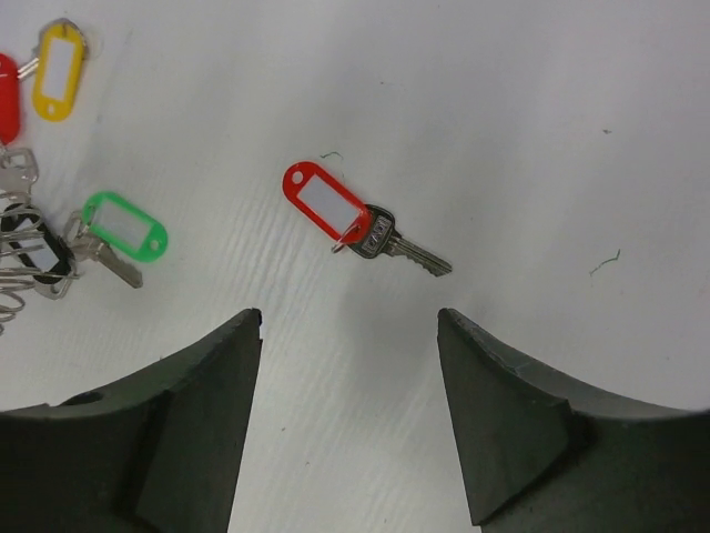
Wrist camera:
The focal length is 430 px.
### Which would be the incorrect pick if the instruction was 'take the one on the left in this view', the red-tagged key at x=312, y=189 or the yellow-tagged key at x=60, y=56?
(1) the yellow-tagged key (2) the red-tagged key
(2)

### If the image is rotated 180 degrees, which side of the green-tagged key at x=109, y=215 does the red-tagged key at x=312, y=189 end up on: right or left?
(1) left (2) right
(1)

### To tow the yellow-tagged key at x=60, y=56 further from the centre of the photo, which side of it should the rope be tied to, right or left?
(1) left (2) right
(1)

